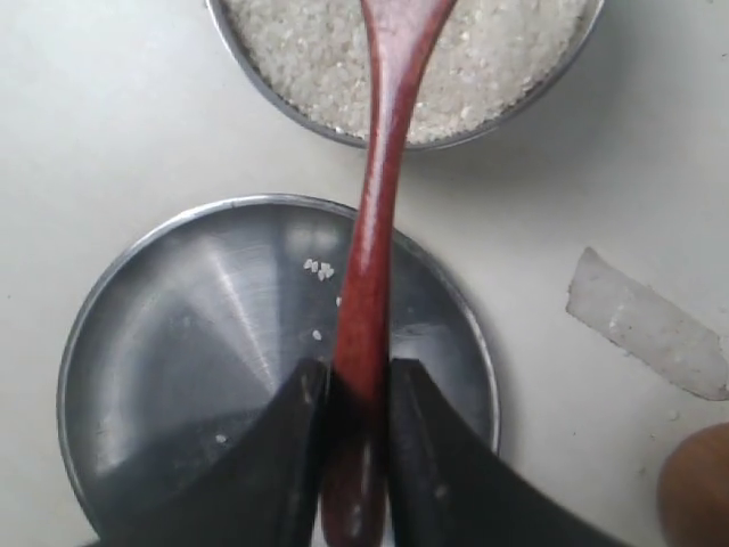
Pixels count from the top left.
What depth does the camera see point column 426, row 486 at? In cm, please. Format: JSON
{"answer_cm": 7.3}

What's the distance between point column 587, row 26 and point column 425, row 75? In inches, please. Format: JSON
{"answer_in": 2.1}

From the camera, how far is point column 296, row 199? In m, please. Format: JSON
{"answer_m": 0.245}

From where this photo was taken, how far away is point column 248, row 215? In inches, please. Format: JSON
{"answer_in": 9.9}

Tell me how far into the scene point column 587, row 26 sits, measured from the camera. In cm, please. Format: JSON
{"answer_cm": 18.0}

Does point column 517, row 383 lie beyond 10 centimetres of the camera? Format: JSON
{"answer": true}

